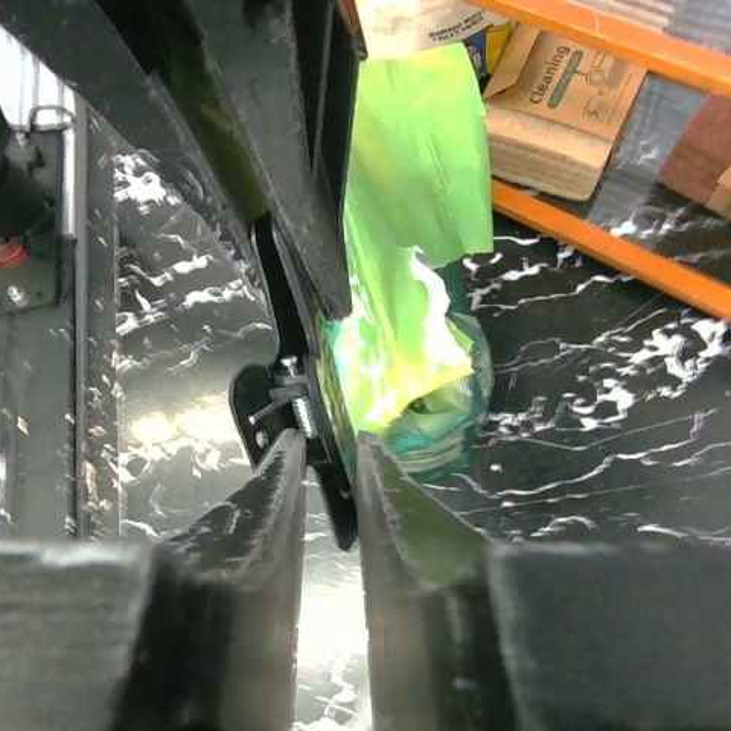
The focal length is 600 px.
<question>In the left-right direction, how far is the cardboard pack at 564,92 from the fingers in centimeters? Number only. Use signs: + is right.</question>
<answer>+16.4</answer>
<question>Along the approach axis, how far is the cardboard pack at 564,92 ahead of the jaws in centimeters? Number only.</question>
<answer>34.8</answer>
